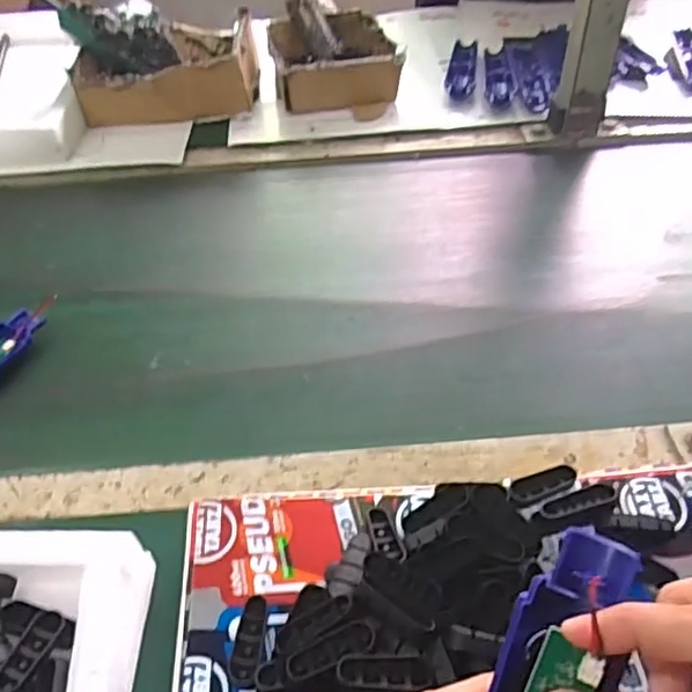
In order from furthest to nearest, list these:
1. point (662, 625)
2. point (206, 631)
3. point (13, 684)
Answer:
point (206, 631), point (13, 684), point (662, 625)

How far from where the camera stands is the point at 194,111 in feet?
2.711

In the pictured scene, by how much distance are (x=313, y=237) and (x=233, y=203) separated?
11.8 cm

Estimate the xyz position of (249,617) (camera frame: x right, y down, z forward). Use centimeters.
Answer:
(-5.6, 15.7, 38.4)

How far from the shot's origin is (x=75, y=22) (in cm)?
84.0

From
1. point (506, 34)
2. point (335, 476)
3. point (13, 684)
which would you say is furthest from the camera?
point (506, 34)

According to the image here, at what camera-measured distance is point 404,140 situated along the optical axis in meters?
0.806

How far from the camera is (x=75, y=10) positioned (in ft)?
2.744

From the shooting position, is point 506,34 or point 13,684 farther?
point 506,34

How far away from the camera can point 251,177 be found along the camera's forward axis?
0.779m

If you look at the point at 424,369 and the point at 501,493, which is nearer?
the point at 501,493

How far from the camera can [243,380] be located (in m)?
0.550

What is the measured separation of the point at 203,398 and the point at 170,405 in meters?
0.026

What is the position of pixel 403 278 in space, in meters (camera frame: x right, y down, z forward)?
(0.055, -0.065, 0.648)

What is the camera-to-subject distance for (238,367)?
557mm

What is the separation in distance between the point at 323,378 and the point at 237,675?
0.802ft

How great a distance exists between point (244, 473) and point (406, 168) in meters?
0.437

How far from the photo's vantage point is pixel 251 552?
41.7 cm

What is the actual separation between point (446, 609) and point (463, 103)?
0.676m

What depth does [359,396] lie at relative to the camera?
1.771ft

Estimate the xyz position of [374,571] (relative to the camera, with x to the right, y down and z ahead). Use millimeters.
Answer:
(16, 127, 374)

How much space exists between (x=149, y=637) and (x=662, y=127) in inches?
30.67

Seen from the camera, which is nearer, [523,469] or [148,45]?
[523,469]
